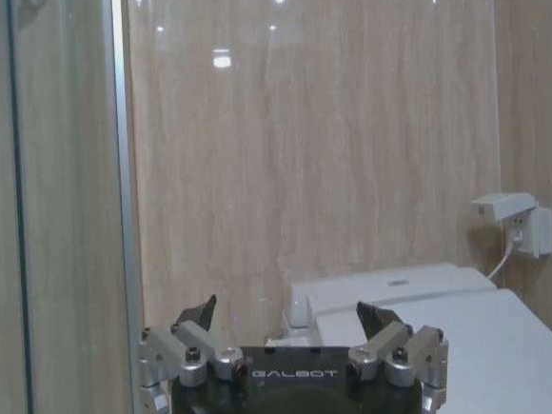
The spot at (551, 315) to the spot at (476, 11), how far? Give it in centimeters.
About 68.3 cm apart.

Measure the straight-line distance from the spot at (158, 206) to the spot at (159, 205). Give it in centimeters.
Roughly 0.3 cm.

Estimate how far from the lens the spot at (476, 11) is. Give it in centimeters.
I'd estimate 94.3 cm.

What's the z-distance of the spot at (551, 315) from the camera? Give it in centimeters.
81.3 cm or so.

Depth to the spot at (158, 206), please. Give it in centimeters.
84.0 cm or so.

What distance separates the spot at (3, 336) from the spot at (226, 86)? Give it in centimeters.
About 74.4 cm.

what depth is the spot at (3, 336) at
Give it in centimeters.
Somewhere near 76.5 cm.

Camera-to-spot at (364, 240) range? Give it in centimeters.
The depth is 90.2 cm.

